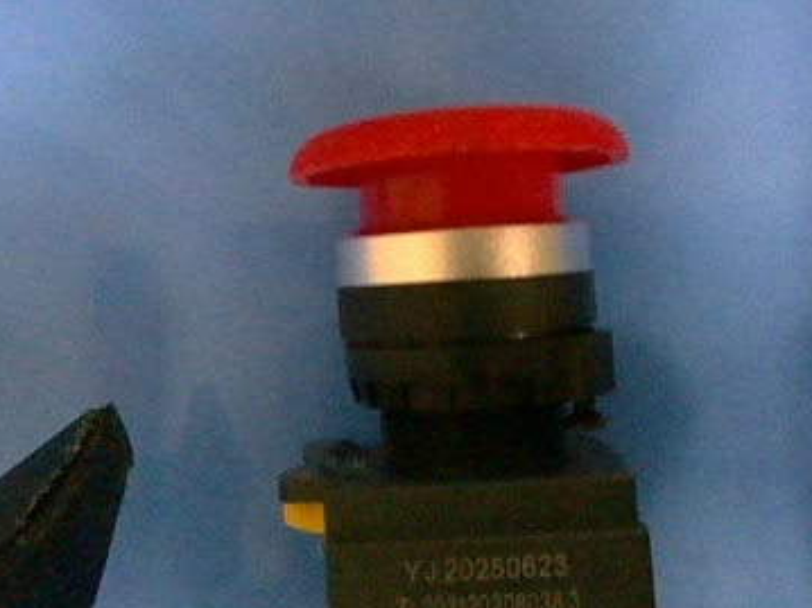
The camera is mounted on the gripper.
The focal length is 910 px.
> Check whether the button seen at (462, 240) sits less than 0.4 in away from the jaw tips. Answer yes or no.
No
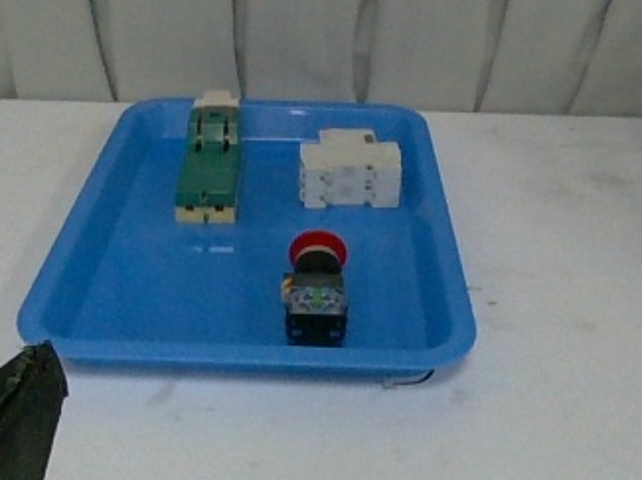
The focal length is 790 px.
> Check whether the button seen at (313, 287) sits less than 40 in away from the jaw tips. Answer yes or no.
Yes
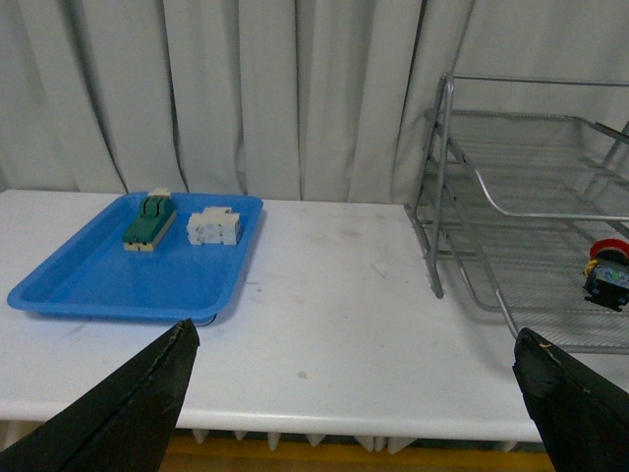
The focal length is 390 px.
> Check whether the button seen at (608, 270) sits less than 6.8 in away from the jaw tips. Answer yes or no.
No
